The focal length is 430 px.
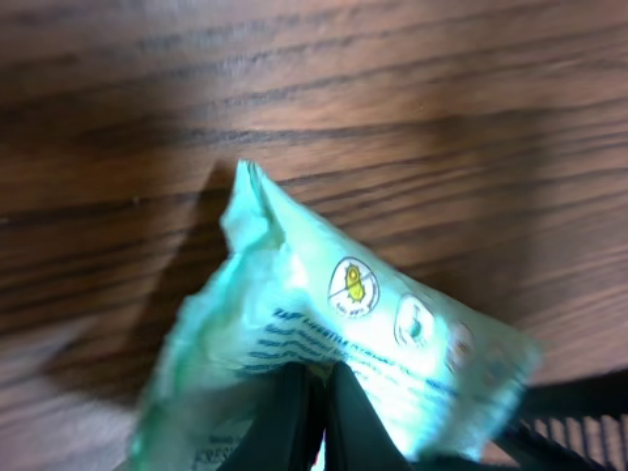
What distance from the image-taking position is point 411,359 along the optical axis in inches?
4.28

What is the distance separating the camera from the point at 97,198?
0.282 ft

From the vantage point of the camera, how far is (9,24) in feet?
0.23

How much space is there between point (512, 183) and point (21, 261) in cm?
13.0

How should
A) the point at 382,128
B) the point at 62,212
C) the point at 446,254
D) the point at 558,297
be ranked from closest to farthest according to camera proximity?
the point at 62,212, the point at 382,128, the point at 446,254, the point at 558,297

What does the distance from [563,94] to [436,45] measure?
0.166ft

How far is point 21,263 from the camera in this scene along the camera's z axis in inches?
3.31

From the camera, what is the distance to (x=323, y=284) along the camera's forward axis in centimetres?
9.2

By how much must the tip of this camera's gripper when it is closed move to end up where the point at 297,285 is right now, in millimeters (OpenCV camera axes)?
(-2, -23, -6)

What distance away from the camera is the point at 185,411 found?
94mm

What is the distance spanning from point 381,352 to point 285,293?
3.1cm

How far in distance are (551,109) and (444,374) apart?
85mm

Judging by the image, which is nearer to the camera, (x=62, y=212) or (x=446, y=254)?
(x=62, y=212)

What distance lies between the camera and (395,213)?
11.7cm

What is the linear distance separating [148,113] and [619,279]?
0.610 feet

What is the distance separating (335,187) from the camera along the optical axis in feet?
0.35

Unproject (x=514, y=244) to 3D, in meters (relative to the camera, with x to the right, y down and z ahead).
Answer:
(0.066, 0.003, 0.141)

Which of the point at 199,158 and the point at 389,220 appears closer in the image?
the point at 199,158

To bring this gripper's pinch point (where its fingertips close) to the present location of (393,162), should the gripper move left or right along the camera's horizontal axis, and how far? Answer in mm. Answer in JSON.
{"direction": "right", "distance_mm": 23}

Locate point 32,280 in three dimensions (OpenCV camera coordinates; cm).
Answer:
(-5.8, 0.9, 8.6)

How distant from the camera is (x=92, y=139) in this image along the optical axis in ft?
0.27

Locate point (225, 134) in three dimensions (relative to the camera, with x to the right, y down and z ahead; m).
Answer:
(-0.019, -0.022, 0.092)

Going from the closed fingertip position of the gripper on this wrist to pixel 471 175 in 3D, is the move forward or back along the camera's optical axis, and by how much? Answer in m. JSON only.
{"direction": "forward", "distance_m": 0.029}

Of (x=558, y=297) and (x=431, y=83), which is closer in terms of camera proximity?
(x=431, y=83)

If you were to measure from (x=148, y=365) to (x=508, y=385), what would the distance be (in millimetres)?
108

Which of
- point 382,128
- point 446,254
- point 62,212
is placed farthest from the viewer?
point 446,254

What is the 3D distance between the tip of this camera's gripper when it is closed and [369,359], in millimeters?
17
